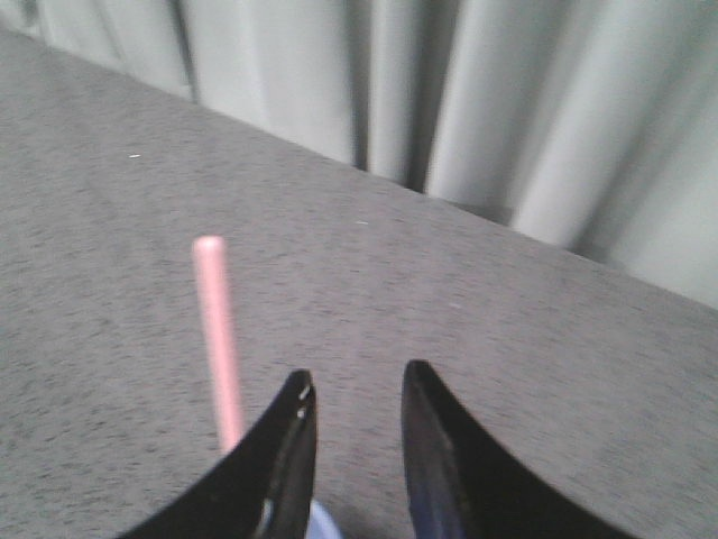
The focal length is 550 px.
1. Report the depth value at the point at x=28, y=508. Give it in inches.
12.3
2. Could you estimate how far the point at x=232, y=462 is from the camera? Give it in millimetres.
78
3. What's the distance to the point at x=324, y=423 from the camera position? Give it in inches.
13.8
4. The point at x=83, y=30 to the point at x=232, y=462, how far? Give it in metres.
0.654
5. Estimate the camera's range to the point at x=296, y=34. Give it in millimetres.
457
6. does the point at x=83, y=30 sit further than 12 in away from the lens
yes
